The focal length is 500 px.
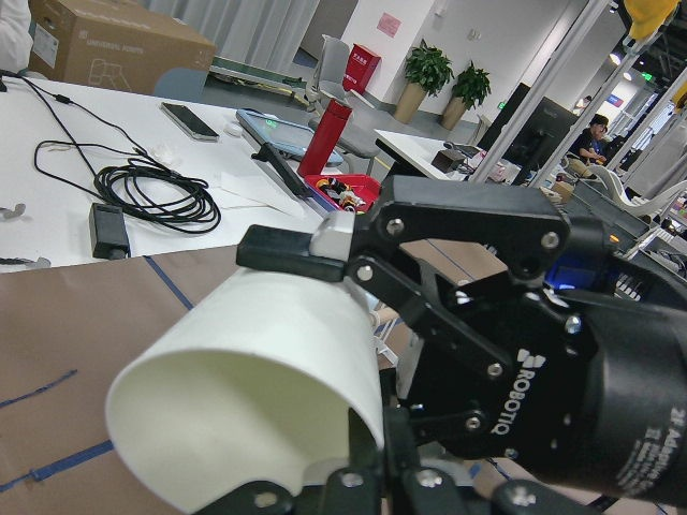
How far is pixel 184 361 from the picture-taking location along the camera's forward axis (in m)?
0.174

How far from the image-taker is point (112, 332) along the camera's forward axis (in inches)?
21.47

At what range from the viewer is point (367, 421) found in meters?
0.131

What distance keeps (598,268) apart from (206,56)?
324.5 cm

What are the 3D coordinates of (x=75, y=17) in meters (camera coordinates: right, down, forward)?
(-1.280, -1.146, 2.345)

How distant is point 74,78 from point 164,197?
80.68 inches

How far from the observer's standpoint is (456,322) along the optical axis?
170 millimetres

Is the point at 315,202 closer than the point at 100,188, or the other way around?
the point at 100,188

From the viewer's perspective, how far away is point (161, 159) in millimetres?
1059

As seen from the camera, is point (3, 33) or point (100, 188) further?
point (3, 33)

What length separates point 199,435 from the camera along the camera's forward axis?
175 millimetres

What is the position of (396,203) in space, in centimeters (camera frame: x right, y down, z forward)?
(1.6, -1.8, 15.5)

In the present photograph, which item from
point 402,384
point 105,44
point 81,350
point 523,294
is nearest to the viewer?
point 523,294

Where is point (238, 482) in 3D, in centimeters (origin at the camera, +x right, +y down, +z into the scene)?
(-3.8, 7.9, 17.6)

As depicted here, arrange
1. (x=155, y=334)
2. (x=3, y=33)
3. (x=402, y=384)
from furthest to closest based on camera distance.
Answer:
(x=3, y=33), (x=155, y=334), (x=402, y=384)

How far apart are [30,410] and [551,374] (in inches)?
17.44

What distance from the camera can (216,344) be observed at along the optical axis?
128 millimetres

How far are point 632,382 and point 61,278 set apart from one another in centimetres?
58.6

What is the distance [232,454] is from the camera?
0.179 metres

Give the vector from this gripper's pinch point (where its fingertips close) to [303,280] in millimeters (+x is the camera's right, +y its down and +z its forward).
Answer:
(-27, -50, 10)

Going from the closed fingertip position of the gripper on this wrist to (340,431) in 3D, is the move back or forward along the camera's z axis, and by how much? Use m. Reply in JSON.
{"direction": "forward", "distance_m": 0.028}

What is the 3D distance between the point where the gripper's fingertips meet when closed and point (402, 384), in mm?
34

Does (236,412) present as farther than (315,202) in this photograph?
No

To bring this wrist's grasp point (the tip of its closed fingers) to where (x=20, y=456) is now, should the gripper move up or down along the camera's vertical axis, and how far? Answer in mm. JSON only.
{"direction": "down", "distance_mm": 102}

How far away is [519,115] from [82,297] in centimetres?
106.5

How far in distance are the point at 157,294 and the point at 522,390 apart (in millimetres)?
535

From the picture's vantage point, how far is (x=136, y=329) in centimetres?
56.5
